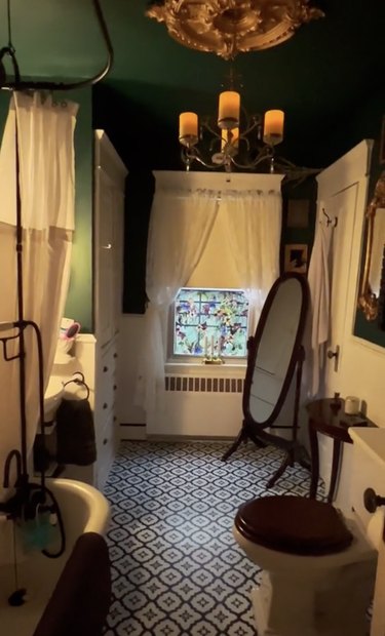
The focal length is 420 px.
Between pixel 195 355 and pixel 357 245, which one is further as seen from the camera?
pixel 195 355

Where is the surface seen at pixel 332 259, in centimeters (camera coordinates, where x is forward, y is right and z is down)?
(309, 103, -43)

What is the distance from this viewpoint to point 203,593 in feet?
6.62

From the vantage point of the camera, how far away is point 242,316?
383 cm

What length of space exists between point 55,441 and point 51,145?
1.52 metres

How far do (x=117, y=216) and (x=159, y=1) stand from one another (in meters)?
1.73

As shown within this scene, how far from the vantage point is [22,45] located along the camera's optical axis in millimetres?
2076

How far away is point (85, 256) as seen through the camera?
8.29 feet

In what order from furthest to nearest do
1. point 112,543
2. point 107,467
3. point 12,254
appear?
point 107,467, point 112,543, point 12,254

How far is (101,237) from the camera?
104 inches

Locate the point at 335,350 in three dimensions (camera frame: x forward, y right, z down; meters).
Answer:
(2.94, 1.00, 0.23)

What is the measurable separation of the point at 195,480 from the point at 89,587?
6.80 ft

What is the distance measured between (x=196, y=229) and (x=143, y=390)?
1.47 metres

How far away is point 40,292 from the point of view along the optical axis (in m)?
1.73

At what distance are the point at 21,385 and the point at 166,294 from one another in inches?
80.2

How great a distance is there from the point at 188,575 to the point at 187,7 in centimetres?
258

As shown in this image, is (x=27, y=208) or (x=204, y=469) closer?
(x=27, y=208)

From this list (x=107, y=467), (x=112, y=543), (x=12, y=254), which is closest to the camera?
(x=12, y=254)

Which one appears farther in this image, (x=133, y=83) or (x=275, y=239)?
(x=275, y=239)

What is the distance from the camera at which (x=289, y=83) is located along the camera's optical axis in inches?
95.3

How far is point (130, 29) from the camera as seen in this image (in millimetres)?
1895

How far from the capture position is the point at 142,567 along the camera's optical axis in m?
2.18

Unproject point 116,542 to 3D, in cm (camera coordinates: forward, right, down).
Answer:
(237, -43, 126)
